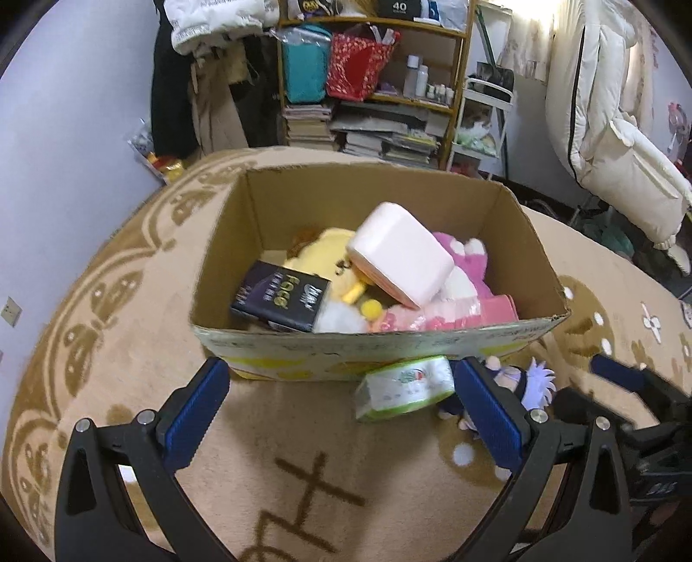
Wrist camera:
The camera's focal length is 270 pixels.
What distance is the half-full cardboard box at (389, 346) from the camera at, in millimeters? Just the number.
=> 134
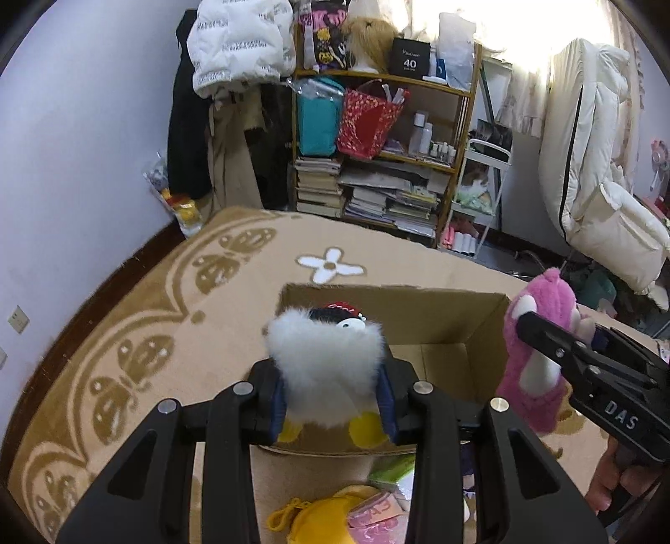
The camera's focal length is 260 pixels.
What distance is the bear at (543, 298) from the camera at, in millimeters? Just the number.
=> 123
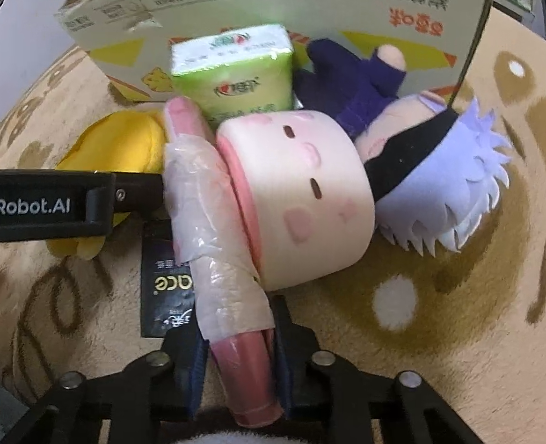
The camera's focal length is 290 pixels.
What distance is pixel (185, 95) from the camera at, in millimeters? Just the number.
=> 115
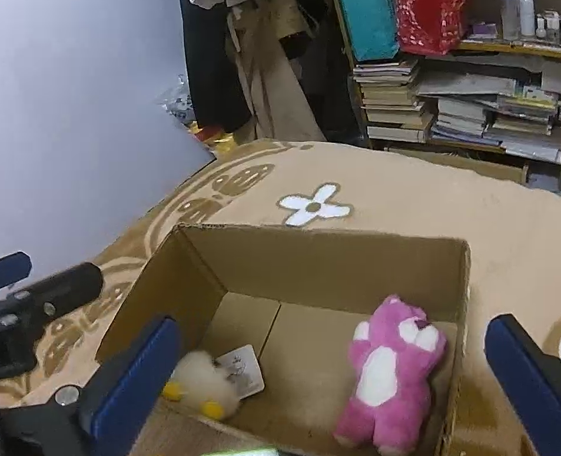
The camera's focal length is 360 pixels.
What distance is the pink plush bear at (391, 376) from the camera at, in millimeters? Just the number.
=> 227
